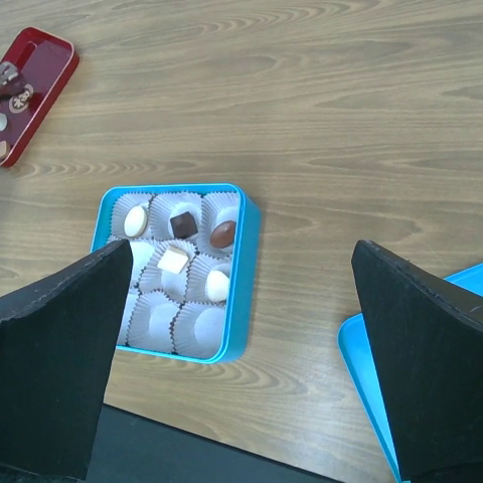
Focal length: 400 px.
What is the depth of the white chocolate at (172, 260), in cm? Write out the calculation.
True size ≈ 3.0 cm
Edges: (168, 271), (179, 248)
Size in the image = √((179 - 168)² + (271 - 248)²) = 25 px
Depth = focal length · true size / size in the image = 400 · 3.0 / 25 = 48.0 cm
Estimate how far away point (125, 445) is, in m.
0.443
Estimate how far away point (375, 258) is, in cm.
12.6
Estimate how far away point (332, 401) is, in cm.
37.8
